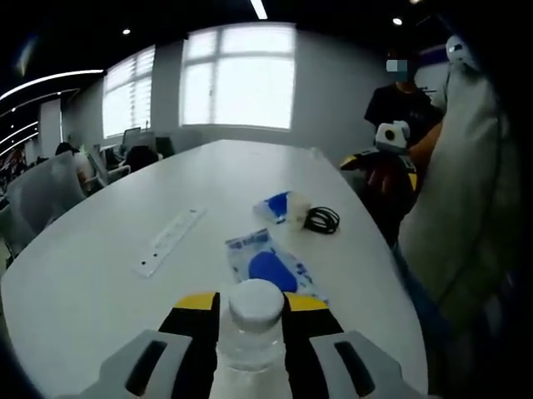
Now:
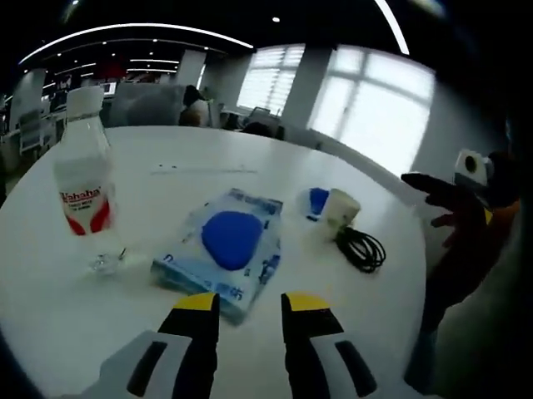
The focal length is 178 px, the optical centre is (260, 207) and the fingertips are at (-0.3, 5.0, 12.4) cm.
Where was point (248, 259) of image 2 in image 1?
[294, 278]
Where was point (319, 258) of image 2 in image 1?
[311, 245]
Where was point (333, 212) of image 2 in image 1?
[299, 212]
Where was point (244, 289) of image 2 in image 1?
[313, 293]
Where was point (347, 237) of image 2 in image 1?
[308, 219]
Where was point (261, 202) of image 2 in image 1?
[255, 238]
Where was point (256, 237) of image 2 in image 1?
[280, 262]
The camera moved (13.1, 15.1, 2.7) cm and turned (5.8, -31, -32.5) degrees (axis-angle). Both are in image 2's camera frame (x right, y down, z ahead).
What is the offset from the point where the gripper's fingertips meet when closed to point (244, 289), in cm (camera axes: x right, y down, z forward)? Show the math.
In image 1: (313, 293)
Lens distortion: significant, but it mostly cancels in the depth
Corrected for the turn = (313, 293) rotated by (-5.8, 31, 32.5) degrees = (360, 399)
Parallax in x = 360 − 244 = 116 px
Pixels from centre = 360 − 260 = 100 px
Depth = (focal length × move right − pixels from centre × move ahead) ÷ parallax = (178 × 13.1 − 100 × 2.7) ÷ 116 = (2331.8 − 270) ÷ 116 = 2061.8 ÷ 116 = 17.8 cm
Right of the camera ≈ -1.8 cm
Down from the camera ≈ 9.0 cm
Offset = (right, down, depth) − fingertips = (-1.8, 9.0, 17.8) − (-0.3, 5.0, 12.4) = (-1.5, 4.0, 5.4) cm
Between the fingers? no
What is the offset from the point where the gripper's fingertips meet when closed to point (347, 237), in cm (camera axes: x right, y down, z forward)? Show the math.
In image 1: (308, 219)
Lens distortion: small
Corrected for the turn = (308, 219) rotated by (-5.8, 31, 32.5) degrees = (412, 312)
Parallax in y = 312 − 237 = 75 px
Pixels from centre = 312 − 207 = 105 px
Depth = (focal length × move down − pixels from centre × move ahead) ÷ parallax = (178 × 15.1 − 105 × 2.7) ÷ 75 = (2687.8 − 283.5) ÷ 75 = 2404.3 ÷ 75 = 32.1 cm
Right of the camera ≈ 17.4 cm
Down from the camera ≈ 6.0 cm
Offset = (right, down, depth) − fingertips = (17.4, 6.0, 32.1) − (-0.3, 5.0, 12.4) = (17.7, 1.0, 19.7) cm
Between the fingers? no
